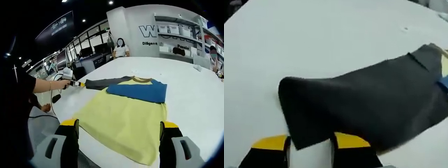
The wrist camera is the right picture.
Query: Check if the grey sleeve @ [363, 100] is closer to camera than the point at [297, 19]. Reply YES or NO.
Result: YES
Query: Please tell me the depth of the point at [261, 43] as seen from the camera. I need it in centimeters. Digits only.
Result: 22.0
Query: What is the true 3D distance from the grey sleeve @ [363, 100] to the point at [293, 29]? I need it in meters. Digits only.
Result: 0.198
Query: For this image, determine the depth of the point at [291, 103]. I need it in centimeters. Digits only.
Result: 14.2
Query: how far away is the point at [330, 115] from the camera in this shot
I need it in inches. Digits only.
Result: 5.4
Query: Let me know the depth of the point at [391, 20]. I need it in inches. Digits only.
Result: 16.2
